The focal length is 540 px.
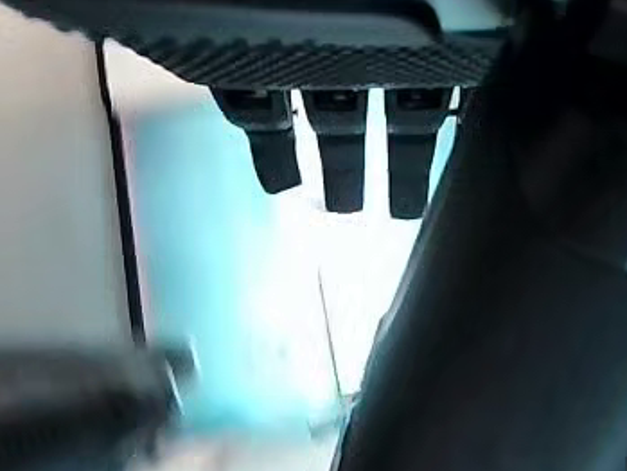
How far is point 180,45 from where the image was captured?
0.213 feet

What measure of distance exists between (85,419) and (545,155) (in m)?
0.12

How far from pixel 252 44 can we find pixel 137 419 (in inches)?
4.29

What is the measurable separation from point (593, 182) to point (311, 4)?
3.1cm

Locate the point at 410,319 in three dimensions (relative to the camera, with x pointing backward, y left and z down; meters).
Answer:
(-0.061, -0.011, 0.010)

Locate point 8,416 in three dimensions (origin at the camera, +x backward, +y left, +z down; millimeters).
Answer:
(-119, 61, 37)

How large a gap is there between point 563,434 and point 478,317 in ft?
0.06

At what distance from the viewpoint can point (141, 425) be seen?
14.4cm

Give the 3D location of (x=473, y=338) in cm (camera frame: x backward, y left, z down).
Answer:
(-5.4, -1.6, 1.1)

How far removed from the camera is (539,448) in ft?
0.18

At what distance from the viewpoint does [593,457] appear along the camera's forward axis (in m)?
0.06

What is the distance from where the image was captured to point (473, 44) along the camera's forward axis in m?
0.06

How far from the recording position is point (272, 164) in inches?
5.81

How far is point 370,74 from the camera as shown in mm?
78

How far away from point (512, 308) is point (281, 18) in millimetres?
36

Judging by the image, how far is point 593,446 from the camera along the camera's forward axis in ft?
0.18

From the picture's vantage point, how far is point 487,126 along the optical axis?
0.169ft

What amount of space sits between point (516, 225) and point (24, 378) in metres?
0.14
